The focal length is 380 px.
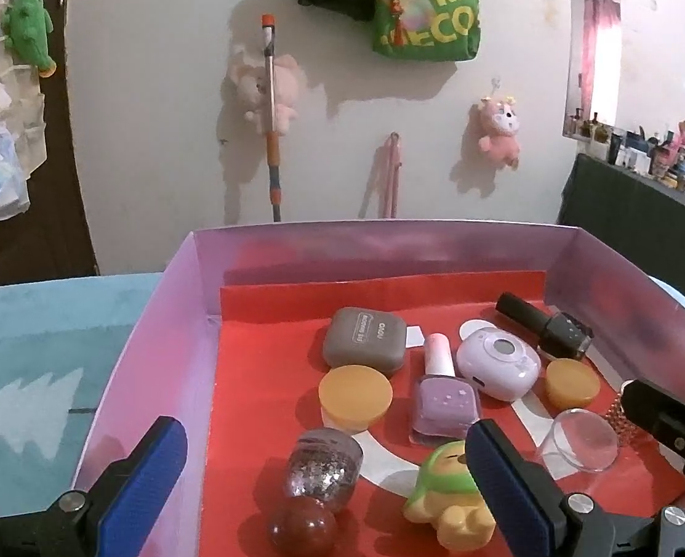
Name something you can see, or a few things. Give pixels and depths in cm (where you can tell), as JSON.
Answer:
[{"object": "green hood", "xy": [428, 477], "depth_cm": 12.7}, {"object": "clear glitter-filled jar", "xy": [325, 467]}, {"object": "shallow pink cardboard box", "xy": [155, 326], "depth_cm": 16.0}, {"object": "dark red glossy ball", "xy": [301, 530], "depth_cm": 11.1}]

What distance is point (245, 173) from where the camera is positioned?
1.155 meters

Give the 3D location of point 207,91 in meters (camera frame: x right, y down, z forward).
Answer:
(-0.401, -0.581, 1.010)

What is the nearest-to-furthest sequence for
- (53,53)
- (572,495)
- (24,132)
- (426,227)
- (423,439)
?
1. (572,495)
2. (423,439)
3. (426,227)
4. (24,132)
5. (53,53)

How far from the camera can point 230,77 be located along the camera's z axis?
39.13 inches

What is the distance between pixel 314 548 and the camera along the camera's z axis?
109 mm

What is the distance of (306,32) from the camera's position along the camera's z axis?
96.3 centimetres

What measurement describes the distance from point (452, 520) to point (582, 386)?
0.432ft

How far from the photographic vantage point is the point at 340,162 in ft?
3.874

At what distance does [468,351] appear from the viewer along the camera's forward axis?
21.1 cm

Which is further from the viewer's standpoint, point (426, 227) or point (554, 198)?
point (554, 198)

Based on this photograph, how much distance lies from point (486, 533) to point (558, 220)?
5.141ft

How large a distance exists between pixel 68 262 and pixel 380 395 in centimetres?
122.0

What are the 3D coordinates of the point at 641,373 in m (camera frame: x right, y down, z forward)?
(0.222, 0.062, 0.209)

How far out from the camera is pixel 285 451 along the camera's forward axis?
167mm

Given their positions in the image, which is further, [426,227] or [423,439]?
[426,227]

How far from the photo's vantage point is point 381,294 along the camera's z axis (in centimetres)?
26.4

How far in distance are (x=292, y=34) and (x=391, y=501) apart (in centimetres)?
117.7
